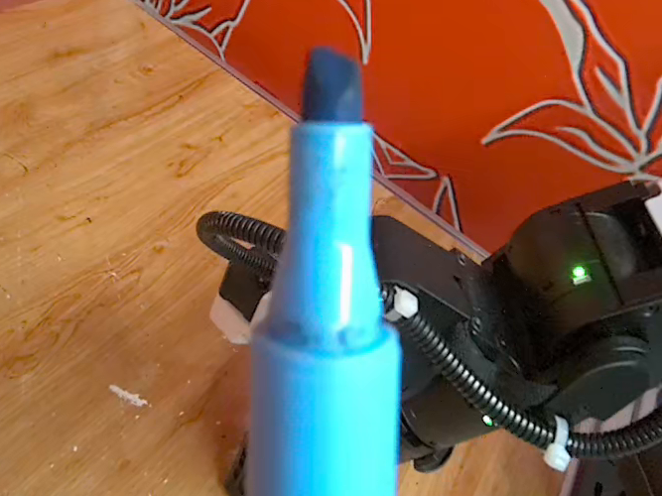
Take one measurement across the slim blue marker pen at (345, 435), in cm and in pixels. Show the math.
Physical size ≈ 1.5 cm
Edges: (250, 434), (399, 437)
Apparent size = √((399 - 250)² + (437 - 434)²) = 149 px
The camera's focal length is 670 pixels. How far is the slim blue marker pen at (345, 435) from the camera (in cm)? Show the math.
Depth = focal length × physical size / apparent size = 670 × 1.5 / 149 = 6.7 cm
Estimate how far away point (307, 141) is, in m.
0.062
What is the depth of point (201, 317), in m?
0.538
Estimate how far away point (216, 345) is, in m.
0.524
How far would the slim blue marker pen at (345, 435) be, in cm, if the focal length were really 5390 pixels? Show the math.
Depth = focal length × physical size / apparent size = 5390 × 1.5 / 149 = 54.3 cm
